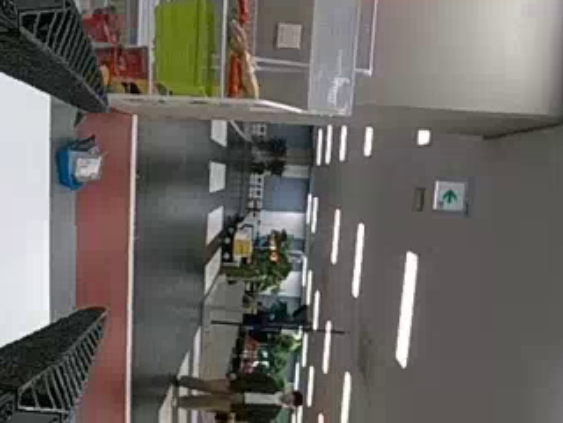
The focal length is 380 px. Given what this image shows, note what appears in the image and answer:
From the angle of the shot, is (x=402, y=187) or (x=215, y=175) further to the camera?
(x=215, y=175)

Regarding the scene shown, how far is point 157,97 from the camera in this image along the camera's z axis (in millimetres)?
1385

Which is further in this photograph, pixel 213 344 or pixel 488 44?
pixel 213 344

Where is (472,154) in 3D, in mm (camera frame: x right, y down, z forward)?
(1519, -458, 3123)

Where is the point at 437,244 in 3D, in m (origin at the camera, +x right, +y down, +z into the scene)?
(1.468, 0.308, 3.697)

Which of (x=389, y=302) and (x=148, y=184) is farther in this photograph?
(x=389, y=302)

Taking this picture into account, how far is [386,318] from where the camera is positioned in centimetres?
506.5

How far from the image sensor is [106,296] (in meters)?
2.743

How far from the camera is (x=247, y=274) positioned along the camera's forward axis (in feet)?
29.036

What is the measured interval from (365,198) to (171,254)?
3507 millimetres

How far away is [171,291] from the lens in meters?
4.485

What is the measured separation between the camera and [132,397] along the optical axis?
10.941 feet

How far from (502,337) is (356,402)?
4276 mm

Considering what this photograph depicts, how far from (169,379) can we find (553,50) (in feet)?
15.662

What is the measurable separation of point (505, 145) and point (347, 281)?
5.136 metres

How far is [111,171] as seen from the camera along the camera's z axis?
8.901ft

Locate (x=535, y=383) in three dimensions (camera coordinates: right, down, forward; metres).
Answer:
(1.483, 1.004, 2.305)

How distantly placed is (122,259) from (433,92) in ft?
8.245

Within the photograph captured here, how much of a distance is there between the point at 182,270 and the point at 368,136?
3.783 m

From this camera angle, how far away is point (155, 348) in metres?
3.949

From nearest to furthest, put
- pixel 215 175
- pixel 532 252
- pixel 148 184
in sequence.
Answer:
pixel 532 252 < pixel 148 184 < pixel 215 175

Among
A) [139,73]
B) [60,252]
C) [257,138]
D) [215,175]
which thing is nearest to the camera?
[139,73]

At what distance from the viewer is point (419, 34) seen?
2073 mm
